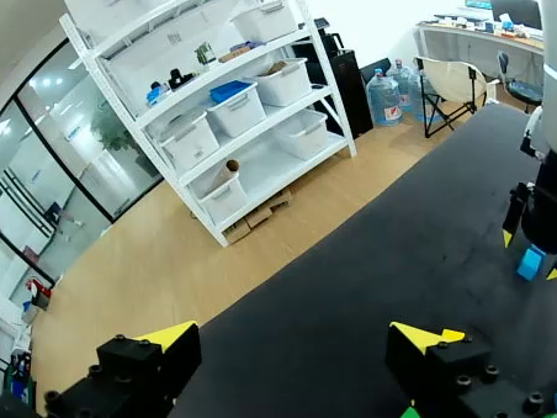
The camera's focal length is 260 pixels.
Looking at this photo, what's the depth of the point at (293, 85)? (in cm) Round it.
It's 139 cm away.
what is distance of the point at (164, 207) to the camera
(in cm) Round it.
I'd estimate 237 cm.
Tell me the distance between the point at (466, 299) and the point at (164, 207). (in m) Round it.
About 2.51 m, straight-line.
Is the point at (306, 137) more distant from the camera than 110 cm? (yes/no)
Yes.
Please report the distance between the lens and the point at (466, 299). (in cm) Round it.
Somewhere near 28 cm.
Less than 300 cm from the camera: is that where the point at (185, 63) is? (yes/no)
Yes.
